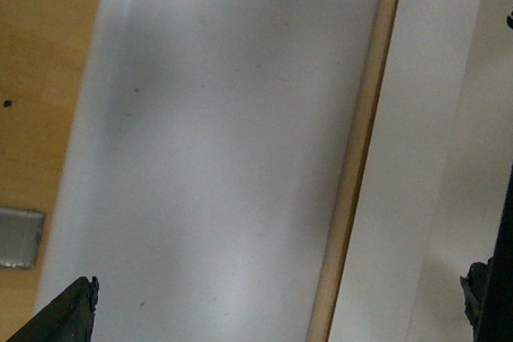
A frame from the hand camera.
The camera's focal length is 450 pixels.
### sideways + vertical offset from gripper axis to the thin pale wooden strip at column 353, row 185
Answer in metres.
right 0.070; down 0.070

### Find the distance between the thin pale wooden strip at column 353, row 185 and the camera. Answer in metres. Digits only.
0.272

